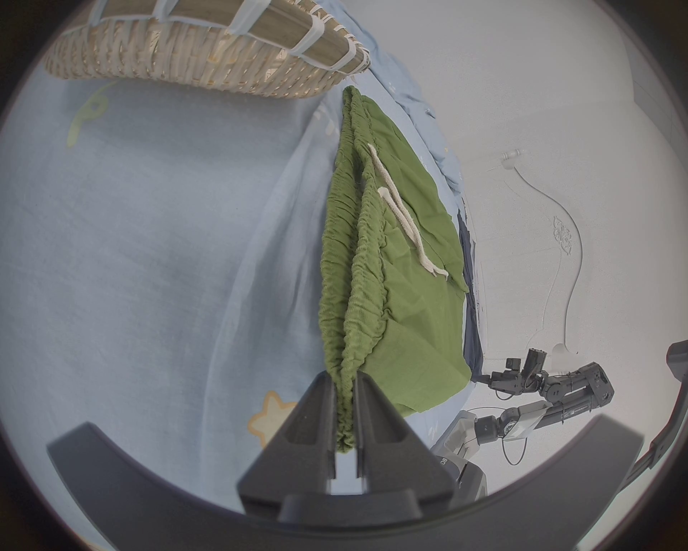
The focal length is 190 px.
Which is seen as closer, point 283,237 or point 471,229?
point 283,237

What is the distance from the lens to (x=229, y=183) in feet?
0.292

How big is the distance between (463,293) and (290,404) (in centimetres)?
50.5

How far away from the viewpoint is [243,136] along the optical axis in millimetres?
96

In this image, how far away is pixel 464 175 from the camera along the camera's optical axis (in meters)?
1.138

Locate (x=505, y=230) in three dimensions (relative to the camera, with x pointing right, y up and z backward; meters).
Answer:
(0.935, 0.261, -0.852)

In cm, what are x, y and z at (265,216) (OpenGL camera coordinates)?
(-4.7, 3.6, -10.5)

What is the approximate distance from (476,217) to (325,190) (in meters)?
1.256

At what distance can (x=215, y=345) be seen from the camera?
0.075 meters

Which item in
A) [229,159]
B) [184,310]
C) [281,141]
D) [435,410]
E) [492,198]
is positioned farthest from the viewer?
[492,198]

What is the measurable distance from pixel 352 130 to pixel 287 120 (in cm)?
7.8

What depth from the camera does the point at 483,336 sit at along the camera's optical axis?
0.790 metres

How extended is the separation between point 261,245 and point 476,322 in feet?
2.408

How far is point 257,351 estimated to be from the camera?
0.295 ft

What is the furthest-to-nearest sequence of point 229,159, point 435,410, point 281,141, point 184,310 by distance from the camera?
point 435,410
point 281,141
point 229,159
point 184,310

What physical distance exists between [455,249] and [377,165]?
0.783 ft

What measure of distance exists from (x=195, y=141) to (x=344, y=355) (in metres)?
0.142

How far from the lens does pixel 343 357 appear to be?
0.084m

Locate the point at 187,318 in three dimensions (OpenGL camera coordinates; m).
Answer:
(-0.071, -0.019, -0.068)

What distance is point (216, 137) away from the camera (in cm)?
8.2

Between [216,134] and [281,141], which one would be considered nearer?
[216,134]

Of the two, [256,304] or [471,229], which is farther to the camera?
[471,229]

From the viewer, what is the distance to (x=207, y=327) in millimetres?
74
